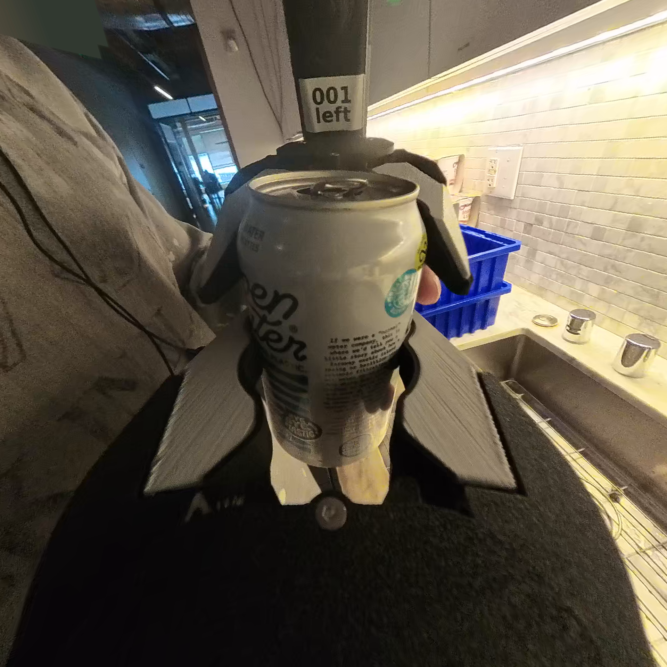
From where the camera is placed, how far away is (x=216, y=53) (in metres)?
2.372

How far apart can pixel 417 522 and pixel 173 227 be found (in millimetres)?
338

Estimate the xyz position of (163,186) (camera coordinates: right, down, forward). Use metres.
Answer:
(-2.933, -2.526, 4.816)

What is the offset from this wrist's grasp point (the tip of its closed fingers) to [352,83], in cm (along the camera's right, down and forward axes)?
(1.1, -13.3, 1.2)

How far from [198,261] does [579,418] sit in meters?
0.740

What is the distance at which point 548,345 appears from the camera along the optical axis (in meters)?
0.588

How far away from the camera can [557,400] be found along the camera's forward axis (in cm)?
60.7

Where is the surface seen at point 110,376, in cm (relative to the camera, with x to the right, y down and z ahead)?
(-13.0, 2.5, 16.4)

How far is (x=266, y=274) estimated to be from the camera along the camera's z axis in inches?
3.16

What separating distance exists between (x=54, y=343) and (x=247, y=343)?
0.382 ft

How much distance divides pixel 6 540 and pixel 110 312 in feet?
0.380

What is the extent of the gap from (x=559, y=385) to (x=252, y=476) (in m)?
0.720

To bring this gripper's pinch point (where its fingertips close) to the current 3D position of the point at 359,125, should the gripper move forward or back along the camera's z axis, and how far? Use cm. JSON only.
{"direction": "forward", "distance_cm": 3.2}

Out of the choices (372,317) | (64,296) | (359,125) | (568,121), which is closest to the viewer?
(372,317)

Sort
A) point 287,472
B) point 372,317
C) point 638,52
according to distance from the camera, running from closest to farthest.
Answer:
point 372,317, point 287,472, point 638,52

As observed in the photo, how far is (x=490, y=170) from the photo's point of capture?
763mm

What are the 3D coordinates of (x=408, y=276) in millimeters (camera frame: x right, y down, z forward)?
(23, -17, 85)

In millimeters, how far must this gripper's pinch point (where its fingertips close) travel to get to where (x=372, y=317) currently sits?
69

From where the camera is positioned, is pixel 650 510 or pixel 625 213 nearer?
pixel 650 510

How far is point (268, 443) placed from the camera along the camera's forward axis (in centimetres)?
7.9

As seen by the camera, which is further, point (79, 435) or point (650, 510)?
point (650, 510)

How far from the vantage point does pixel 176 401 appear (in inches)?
3.14

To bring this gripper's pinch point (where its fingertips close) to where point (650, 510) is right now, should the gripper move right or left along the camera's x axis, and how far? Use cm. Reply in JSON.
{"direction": "right", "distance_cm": 52.0}

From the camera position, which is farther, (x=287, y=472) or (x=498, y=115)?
(x=498, y=115)

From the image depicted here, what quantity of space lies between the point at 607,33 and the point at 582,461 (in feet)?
2.327

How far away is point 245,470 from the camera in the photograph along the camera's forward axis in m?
0.068

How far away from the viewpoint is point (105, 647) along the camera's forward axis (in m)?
0.038
